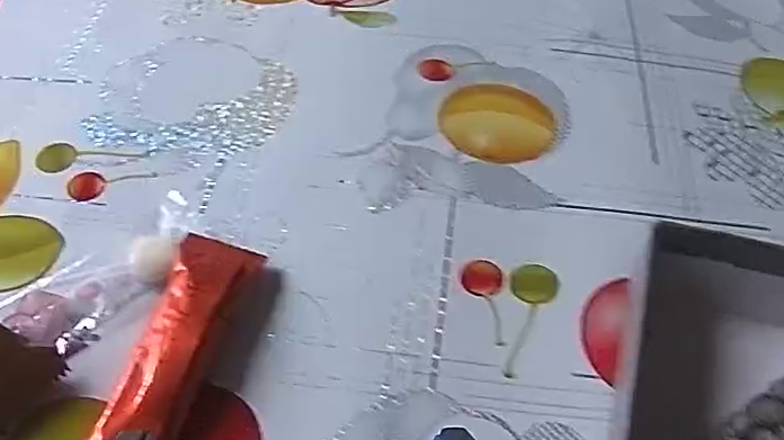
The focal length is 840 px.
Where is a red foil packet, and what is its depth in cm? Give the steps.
Location: (156, 391)
Edge pixels: (137, 343), (203, 375)
Span in pixels = sqrt((203 - 137)^2 + (375 - 343)^2) = 73 px
Real span ≈ 2.6 cm
Distance = focal length * real span / span in pixels = 840 * 2.6 / 73 = 29.9 cm
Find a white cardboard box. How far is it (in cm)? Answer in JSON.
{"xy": [725, 315], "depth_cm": 28.3}
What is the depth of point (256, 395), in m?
0.288
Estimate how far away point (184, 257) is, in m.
0.312
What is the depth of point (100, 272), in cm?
32.4
